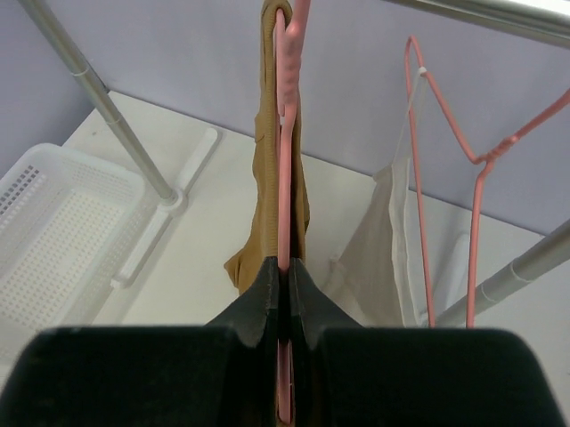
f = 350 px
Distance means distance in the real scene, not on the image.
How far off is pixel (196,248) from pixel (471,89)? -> roughly 50.4 centimetres
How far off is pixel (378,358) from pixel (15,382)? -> roughly 3.3 centimetres
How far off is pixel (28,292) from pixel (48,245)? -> roughly 9.0 centimetres
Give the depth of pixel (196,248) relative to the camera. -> roughly 64.7 centimetres
